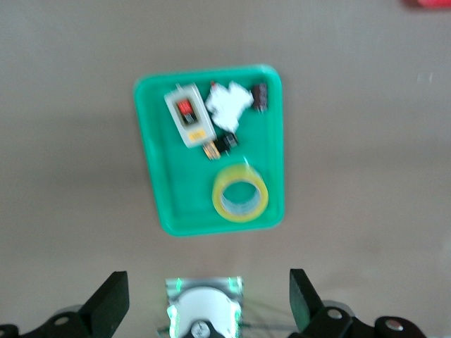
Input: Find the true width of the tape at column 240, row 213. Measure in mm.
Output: 109 millimetres.
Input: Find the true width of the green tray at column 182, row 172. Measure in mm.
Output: 265 millimetres.
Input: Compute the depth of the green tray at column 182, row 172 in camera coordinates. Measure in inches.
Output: 22.4 inches.
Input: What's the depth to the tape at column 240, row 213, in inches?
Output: 22.4 inches.
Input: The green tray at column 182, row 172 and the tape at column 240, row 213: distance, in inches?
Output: 5.8 inches.
